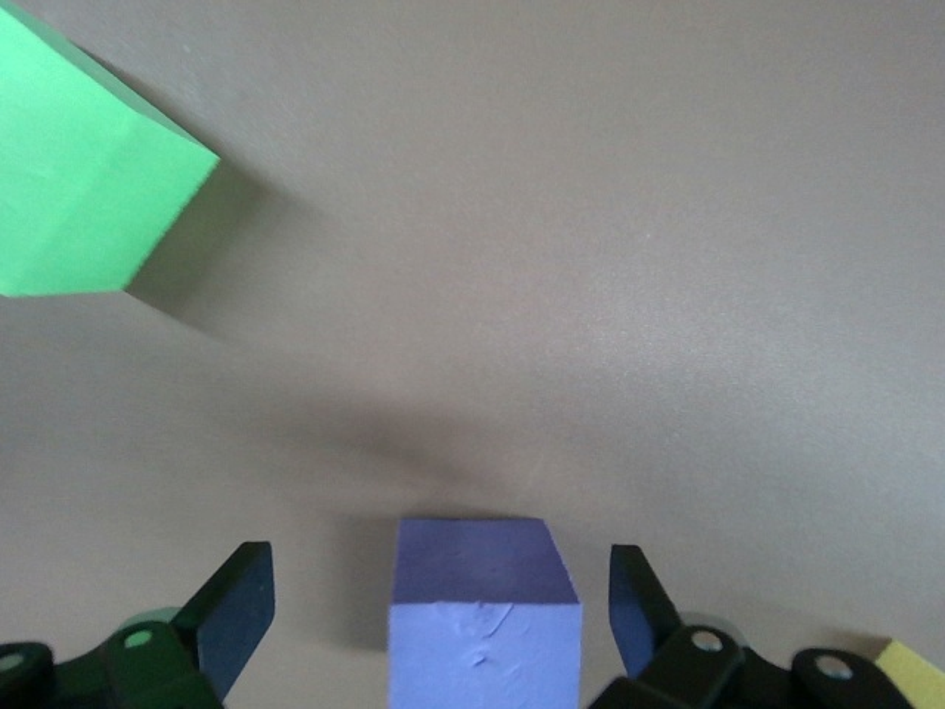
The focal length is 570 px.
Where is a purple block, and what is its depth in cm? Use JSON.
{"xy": [486, 612], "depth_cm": 17.0}
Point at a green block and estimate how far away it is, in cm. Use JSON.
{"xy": [74, 169], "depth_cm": 14.4}
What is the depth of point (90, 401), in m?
0.21
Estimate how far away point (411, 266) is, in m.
0.21
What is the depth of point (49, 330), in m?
0.20
